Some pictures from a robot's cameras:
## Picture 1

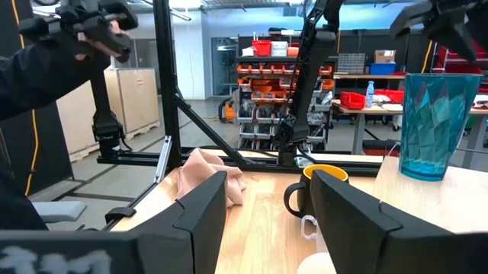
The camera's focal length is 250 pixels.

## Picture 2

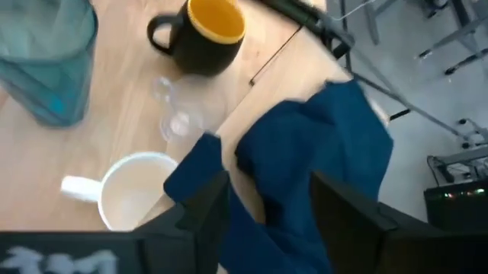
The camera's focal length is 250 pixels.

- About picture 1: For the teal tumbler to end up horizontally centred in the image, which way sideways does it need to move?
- Left.
